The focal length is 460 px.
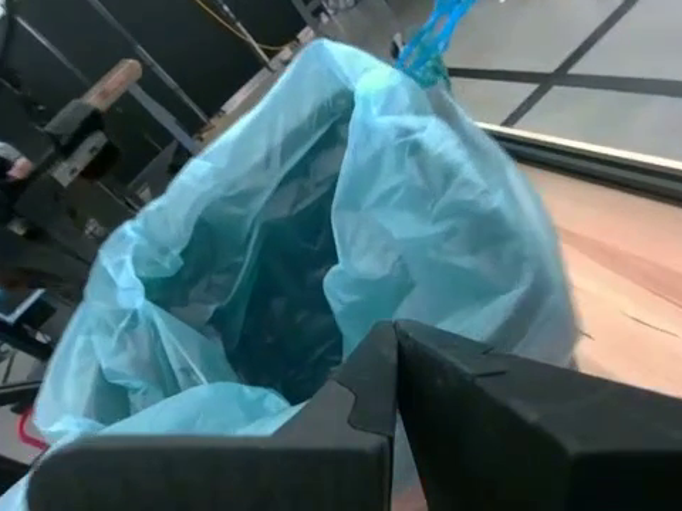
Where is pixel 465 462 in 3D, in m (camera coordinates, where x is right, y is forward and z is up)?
(0.018, 0.066, -0.030)

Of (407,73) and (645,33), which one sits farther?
(645,33)

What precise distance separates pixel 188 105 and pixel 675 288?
436.4cm

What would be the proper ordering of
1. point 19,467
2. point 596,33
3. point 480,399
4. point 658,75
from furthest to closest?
point 596,33 → point 658,75 → point 19,467 → point 480,399

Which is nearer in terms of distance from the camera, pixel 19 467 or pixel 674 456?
pixel 674 456

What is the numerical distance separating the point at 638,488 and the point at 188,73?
463.6 centimetres

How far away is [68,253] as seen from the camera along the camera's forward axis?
28.2 cm

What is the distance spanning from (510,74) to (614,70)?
48.4 cm

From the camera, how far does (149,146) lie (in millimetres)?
3467

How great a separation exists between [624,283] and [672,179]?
0.096 m

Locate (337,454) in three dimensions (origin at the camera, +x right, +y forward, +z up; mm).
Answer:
(0, 36, -16)

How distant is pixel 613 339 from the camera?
318 mm

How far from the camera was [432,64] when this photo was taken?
1.588ft

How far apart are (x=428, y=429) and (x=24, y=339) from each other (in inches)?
109.48

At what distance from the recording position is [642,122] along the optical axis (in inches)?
58.25

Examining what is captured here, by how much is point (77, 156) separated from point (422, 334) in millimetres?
286

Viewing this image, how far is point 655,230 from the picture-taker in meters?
0.349

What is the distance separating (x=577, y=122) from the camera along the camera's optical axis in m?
1.657

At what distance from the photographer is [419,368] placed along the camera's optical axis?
83 mm

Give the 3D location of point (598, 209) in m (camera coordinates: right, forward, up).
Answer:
(0.222, 0.391, 0.040)

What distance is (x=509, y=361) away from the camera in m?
0.070

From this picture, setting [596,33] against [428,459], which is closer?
[428,459]

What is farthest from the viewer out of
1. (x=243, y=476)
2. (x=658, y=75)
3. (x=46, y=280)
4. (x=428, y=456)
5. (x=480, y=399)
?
(x=658, y=75)
